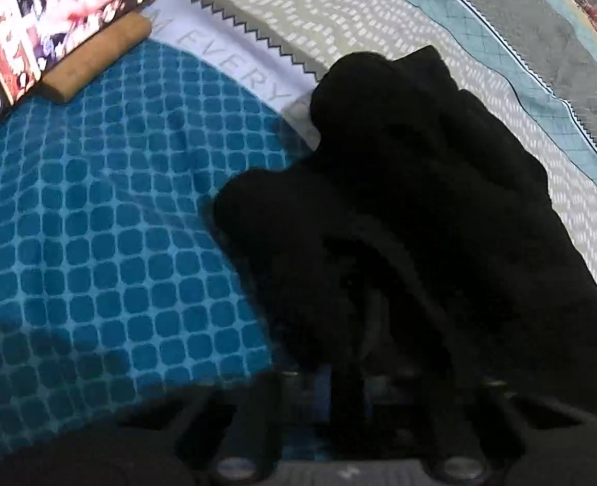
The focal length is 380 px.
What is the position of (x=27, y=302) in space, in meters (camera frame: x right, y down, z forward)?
(-0.101, 0.019, 0.113)

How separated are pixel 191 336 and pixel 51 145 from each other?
4.20 inches

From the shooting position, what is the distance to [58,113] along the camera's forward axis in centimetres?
15.7

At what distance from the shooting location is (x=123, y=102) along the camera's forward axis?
0.173 m

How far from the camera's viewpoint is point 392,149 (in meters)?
0.181

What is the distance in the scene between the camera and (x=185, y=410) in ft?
0.257

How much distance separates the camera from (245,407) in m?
0.079

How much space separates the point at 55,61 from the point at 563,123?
1.884 ft

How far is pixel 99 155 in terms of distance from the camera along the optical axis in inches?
5.99

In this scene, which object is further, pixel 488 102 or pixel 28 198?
pixel 488 102

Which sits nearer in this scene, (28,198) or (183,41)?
(28,198)

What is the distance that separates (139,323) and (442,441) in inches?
4.50

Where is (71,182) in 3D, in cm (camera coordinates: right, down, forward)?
(-9.6, -2.6, 13.9)

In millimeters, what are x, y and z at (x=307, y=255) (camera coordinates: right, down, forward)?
(3, 5, 145)

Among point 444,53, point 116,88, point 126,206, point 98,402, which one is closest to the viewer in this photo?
point 98,402

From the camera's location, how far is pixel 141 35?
19.0cm

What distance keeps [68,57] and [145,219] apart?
10.6 cm

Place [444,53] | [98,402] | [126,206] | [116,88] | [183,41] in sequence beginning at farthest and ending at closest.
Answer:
[444,53], [183,41], [116,88], [126,206], [98,402]

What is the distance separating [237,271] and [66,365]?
3.17 inches

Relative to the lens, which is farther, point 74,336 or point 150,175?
point 150,175

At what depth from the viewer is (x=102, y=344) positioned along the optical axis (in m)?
0.125

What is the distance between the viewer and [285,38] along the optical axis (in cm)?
23.2

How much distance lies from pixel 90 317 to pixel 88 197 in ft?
0.159
